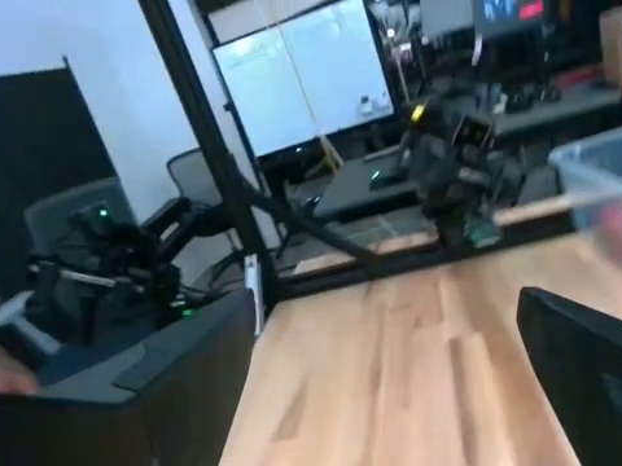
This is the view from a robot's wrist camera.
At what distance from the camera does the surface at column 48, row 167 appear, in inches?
Around 90.4 inches.
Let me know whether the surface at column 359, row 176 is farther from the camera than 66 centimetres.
yes
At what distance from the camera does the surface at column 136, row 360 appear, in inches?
Its depth is about 2.8 inches.
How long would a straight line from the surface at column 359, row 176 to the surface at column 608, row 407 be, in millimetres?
roughly 1274 millimetres
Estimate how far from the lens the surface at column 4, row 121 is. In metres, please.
About 2.156 metres.
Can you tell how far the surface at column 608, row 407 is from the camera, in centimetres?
That's 7.0 centimetres.
